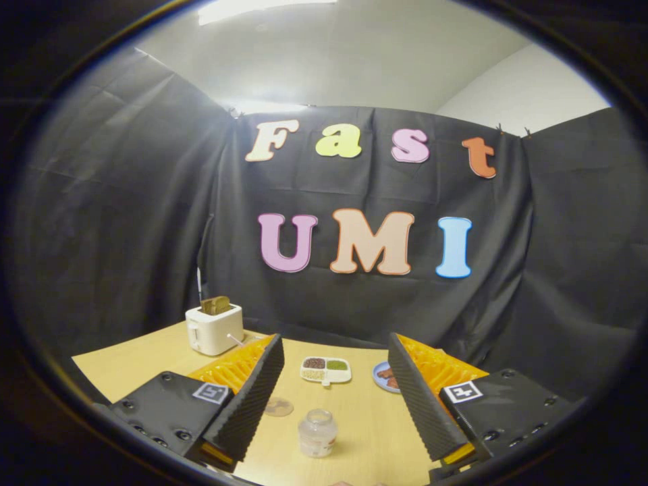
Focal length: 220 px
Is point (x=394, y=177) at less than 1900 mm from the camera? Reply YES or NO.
YES
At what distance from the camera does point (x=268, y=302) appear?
~1052 mm
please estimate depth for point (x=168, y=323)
~894 mm
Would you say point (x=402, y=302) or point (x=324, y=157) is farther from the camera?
point (x=324, y=157)
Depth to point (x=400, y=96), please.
~1052 mm
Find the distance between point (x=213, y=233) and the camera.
~1185 mm
